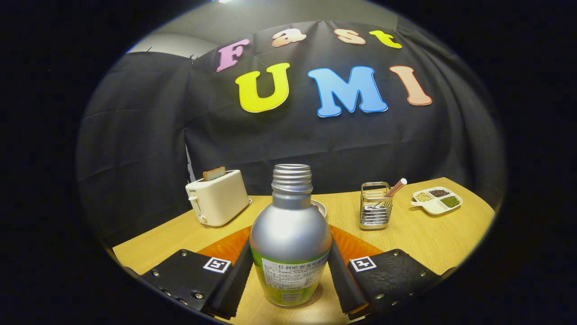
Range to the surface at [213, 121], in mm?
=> 745
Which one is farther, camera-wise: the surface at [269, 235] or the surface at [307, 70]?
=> surface at [307, 70]
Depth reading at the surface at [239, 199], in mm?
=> 489
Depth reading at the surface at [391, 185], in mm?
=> 556
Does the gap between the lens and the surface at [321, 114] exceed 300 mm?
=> yep
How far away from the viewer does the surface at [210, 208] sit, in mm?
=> 382
